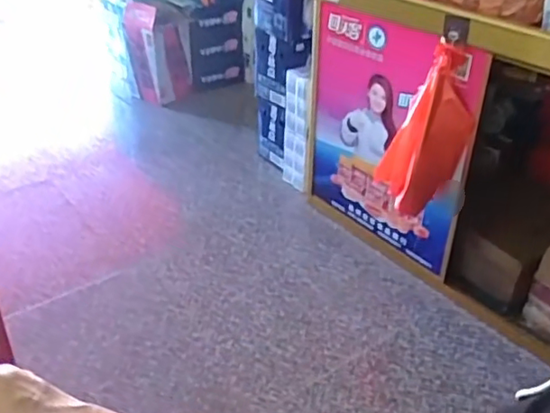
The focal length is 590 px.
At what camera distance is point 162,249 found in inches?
72.50

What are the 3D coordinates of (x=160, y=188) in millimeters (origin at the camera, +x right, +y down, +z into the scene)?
(-425, -69, 2195)

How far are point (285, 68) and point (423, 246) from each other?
0.803 meters

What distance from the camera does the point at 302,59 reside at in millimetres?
1970

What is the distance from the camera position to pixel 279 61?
2.050m

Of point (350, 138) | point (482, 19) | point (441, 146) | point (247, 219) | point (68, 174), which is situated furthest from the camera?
point (68, 174)

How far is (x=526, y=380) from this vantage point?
1409mm

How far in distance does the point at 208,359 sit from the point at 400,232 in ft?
2.182

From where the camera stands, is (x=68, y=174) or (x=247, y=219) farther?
(x=68, y=174)

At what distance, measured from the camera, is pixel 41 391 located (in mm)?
329

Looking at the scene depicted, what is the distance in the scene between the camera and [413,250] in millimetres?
1704

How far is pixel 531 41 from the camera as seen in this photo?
119.4 centimetres

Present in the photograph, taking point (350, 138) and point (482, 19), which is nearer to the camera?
point (482, 19)

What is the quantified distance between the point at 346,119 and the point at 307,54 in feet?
0.995

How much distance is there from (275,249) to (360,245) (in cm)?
27.2

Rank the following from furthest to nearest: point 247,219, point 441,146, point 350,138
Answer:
point 247,219, point 350,138, point 441,146

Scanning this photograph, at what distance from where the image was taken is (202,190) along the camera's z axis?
2.157 metres

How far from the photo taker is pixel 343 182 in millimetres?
1899

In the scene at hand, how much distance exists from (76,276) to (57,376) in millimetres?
342

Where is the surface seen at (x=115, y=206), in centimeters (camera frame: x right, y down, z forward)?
(-55.8, -0.2, 206.3)

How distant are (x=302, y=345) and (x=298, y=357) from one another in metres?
0.039

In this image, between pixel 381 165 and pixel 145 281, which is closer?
pixel 381 165

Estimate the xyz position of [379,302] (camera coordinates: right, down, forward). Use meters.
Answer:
(0.289, 0.267, 1.635)
